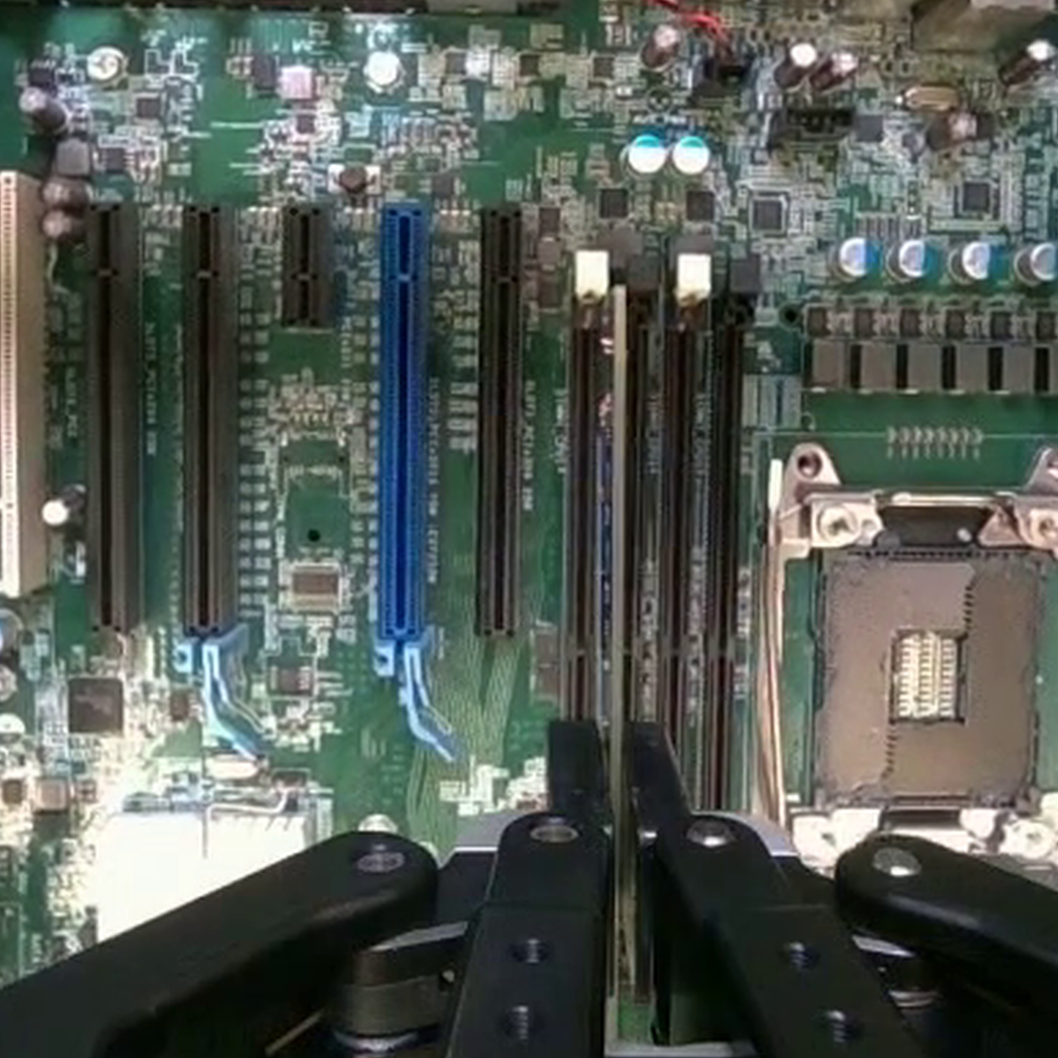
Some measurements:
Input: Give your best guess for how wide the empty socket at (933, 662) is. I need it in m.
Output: 0.046 m
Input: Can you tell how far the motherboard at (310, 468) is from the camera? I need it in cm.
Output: 23.3 cm
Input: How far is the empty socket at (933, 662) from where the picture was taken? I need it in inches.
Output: 9.3 in
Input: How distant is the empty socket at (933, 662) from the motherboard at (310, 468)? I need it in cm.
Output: 14.3 cm
